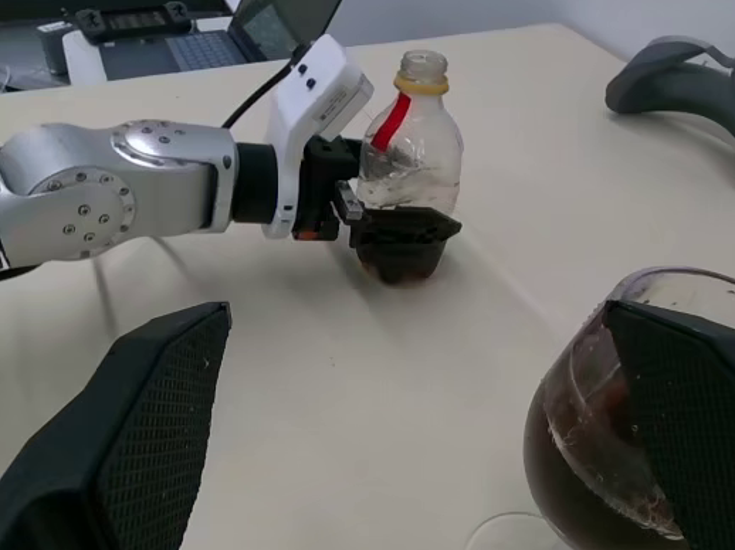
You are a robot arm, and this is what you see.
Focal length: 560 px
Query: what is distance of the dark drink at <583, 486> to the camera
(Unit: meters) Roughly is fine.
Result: Around 0.16 m
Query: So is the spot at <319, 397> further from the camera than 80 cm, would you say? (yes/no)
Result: No
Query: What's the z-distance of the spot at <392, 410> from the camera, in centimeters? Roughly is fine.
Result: Around 32 cm
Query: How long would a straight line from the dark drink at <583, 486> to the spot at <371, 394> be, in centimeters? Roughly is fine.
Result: Around 18 cm
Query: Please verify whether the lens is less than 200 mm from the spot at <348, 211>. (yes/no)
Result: No
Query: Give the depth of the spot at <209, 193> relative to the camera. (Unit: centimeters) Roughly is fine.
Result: Around 31 cm
